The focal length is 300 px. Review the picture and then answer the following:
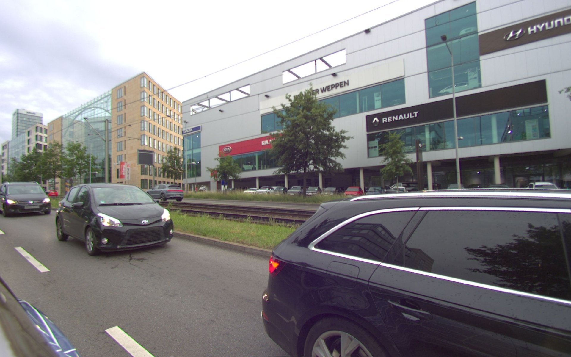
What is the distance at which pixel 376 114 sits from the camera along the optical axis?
3578cm

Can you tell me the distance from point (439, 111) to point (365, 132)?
8.32m

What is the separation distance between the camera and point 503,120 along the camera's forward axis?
28091mm

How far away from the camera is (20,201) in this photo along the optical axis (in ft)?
46.3

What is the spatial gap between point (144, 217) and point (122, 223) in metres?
0.44

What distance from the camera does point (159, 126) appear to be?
7942cm

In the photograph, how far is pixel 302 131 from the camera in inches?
1078

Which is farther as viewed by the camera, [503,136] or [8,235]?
[503,136]

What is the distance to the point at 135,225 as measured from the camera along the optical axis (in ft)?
20.6

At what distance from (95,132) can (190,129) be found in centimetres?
3439

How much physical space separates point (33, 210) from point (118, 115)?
241 feet

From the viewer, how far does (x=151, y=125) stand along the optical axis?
74886 mm

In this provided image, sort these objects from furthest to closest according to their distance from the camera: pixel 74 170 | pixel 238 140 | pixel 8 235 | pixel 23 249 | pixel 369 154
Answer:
pixel 74 170 > pixel 238 140 > pixel 369 154 > pixel 8 235 > pixel 23 249

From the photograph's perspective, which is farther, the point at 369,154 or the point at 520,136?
the point at 369,154

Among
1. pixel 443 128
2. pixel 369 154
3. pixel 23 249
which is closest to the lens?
pixel 23 249

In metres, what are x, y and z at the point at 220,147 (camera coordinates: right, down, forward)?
(-10.91, -5.26, 53.63)

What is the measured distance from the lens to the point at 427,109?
105 ft

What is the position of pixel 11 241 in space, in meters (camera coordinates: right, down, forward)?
(-7.20, 1.65, 7.93)

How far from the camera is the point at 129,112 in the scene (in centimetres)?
7482

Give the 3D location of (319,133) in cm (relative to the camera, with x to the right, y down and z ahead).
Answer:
(360, -404, 2777)

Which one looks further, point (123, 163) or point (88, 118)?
point (123, 163)

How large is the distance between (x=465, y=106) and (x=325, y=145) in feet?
47.7

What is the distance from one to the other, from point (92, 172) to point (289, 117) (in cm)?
5718
